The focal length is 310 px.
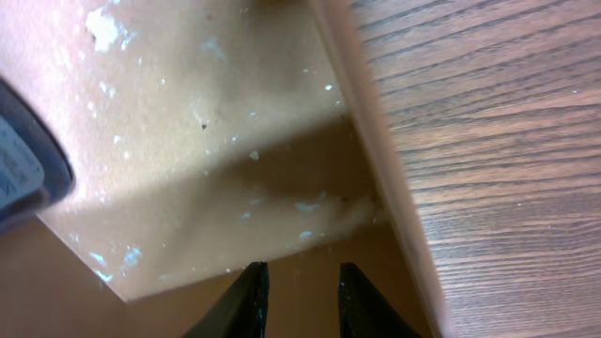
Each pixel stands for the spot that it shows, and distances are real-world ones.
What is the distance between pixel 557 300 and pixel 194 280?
226 millimetres

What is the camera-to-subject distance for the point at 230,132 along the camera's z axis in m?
0.145

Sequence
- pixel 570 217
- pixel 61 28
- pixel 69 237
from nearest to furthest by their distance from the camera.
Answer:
1. pixel 61 28
2. pixel 570 217
3. pixel 69 237

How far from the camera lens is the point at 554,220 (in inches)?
6.29

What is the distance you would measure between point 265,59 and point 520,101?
113 mm

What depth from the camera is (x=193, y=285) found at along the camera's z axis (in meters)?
0.193

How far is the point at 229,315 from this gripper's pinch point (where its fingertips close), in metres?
0.035

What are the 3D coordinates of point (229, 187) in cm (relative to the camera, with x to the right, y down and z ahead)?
(-3.5, 1.0, 15.9)

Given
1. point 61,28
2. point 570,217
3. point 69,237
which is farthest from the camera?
point 69,237

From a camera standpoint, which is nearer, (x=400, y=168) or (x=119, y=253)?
(x=400, y=168)

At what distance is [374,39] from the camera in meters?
0.124

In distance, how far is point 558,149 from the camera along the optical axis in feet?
0.465

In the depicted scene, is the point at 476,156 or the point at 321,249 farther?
the point at 321,249

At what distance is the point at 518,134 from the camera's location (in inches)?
5.48

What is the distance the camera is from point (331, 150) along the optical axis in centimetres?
14.7

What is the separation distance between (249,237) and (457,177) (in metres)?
0.115

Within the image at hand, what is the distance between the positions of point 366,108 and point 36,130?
156mm

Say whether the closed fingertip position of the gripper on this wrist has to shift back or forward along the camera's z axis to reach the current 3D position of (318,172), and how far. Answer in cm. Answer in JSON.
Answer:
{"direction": "forward", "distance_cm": 5.8}

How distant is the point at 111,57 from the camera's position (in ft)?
0.431

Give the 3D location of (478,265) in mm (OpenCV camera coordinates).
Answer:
(106, 57, 177)

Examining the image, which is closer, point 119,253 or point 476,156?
point 476,156

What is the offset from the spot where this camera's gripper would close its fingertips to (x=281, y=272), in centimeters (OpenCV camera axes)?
(-0.9, 2.4, 7.6)

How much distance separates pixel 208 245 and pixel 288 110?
0.095 m

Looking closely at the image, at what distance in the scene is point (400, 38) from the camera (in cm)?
12.3

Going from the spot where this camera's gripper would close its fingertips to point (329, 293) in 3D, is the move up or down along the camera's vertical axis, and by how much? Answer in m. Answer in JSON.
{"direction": "down", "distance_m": 0.028}

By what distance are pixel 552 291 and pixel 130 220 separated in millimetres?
254

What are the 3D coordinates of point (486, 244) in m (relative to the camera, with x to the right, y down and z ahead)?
(0.106, 0.043, 0.169)
